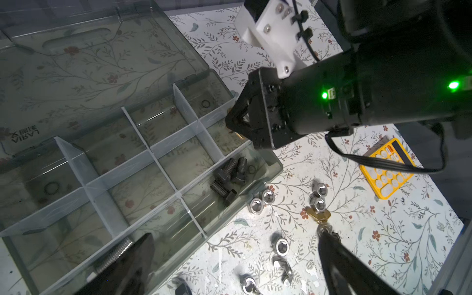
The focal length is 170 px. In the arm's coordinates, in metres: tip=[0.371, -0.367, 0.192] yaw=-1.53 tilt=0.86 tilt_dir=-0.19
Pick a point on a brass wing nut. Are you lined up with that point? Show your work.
Brass wing nut: pixel (318, 215)
Spot straight below the gripper: (205, 225)
Gap right in the picture ≈ 0.196 m
Gap up in the picture ≈ 0.010 m
Picture right, in the arm's axes = (cos(yaw), sin(yaw)) = (cos(-1.53), sin(-1.53)) = (0.041, -0.999)
Picture up, in the arm's axes = (-sin(yaw), cos(yaw)) = (0.999, 0.041)
Move = gap right × picture right + gap up × picture up = 0.196 × (0.041, -0.999) + 0.010 × (0.999, 0.041) = (0.018, -0.195) m
Target = tip + move = (0.371, -0.367) + (0.018, -0.195) = (0.389, -0.562) m
Length of the move = √(0.018² + (-0.195)²) = 0.196 m
Lined up (within 0.02 m)? 0.196 ≥ 0.02, so no
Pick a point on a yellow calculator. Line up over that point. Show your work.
Yellow calculator: pixel (388, 182)
Spot straight below the gripper: (205, 225)
Gap right in the picture ≈ 0.390 m
Gap up in the picture ≈ 0.070 m
Picture right, in the arm's axes = (cos(yaw), sin(yaw)) = (cos(-1.53), sin(-1.53)) = (0.041, -0.999)
Picture up, in the arm's axes = (-sin(yaw), cos(yaw)) = (0.999, 0.041)
Move = gap right × picture right + gap up × picture up = 0.390 × (0.041, -0.999) + 0.070 × (0.999, 0.041) = (0.086, -0.387) m
Target = tip + move = (0.371, -0.367) + (0.086, -0.387) = (0.457, -0.754) m
Length of the move = √(0.086² + (-0.387)²) = 0.396 m
Lined up before moving (within 0.02 m)? 0.396 ≥ 0.02, so no
